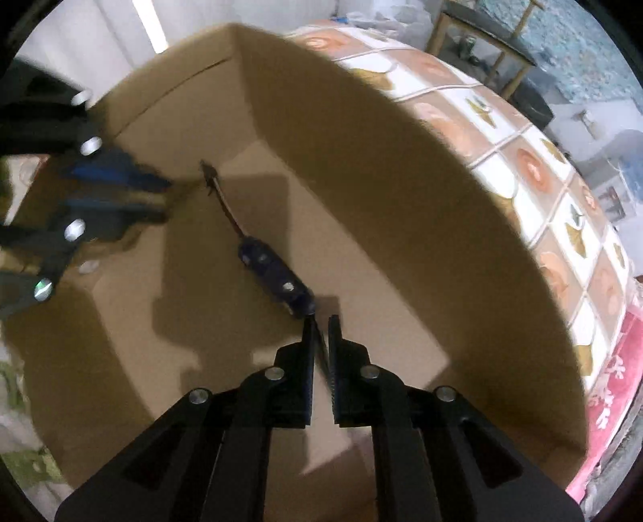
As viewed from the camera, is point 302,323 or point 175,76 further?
point 302,323

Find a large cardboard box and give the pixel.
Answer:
(362, 169)

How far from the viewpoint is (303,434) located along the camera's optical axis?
14.0 cm

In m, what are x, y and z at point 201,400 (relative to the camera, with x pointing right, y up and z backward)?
(-0.036, -0.042, -0.062)

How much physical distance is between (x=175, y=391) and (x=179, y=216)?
13.7 cm

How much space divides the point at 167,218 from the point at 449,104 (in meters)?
0.311

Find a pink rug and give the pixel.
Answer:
(611, 361)

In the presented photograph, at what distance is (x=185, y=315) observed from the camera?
0.517 ft

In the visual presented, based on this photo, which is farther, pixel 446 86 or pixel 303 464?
pixel 446 86

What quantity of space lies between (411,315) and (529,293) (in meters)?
0.092

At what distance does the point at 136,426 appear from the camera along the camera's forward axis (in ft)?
0.377

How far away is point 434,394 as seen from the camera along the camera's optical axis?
64 mm

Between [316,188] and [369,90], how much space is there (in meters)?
0.092

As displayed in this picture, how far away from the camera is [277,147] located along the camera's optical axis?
0.170 metres

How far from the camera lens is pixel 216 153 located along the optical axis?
156 millimetres

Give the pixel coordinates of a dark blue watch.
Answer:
[277, 277]

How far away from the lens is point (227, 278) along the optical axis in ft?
0.534

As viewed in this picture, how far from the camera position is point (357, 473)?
13.5 centimetres

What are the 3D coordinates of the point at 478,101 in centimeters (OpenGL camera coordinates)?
(21.0, 21.5, -22.0)

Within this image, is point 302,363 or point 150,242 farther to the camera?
point 150,242
